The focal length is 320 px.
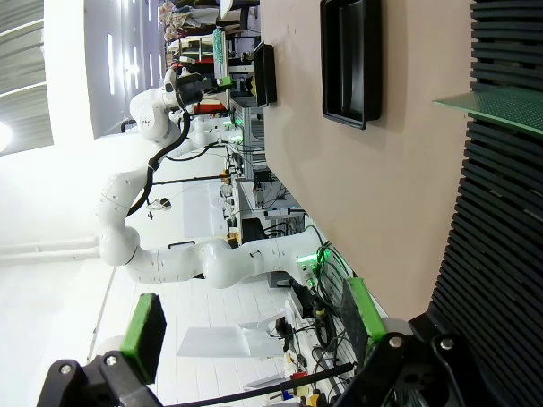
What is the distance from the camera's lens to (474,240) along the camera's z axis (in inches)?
8.84

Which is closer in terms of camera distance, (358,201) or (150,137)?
(358,201)

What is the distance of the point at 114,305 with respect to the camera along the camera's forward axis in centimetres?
347.3

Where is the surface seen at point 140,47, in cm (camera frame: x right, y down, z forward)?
(-272.8, -326.9, 586.4)

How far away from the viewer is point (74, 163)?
3.801m

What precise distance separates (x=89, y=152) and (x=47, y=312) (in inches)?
85.00

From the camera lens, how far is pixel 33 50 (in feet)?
10.149

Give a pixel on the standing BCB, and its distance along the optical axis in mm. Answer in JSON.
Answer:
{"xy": [500, 107], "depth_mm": 137}

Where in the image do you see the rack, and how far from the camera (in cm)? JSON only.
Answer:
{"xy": [507, 218], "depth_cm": 18.8}

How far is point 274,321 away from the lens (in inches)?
52.79

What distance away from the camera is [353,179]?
19.02 inches

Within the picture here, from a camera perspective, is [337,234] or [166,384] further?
[166,384]

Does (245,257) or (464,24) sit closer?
(464,24)

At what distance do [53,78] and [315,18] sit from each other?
4.216m

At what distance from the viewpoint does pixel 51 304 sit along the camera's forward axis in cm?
330.9

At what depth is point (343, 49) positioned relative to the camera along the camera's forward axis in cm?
44.0

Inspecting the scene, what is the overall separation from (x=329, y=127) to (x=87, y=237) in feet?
15.265

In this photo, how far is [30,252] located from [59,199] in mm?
1106

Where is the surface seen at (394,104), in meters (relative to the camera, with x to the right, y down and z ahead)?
(0.144, -0.116, 0.349)
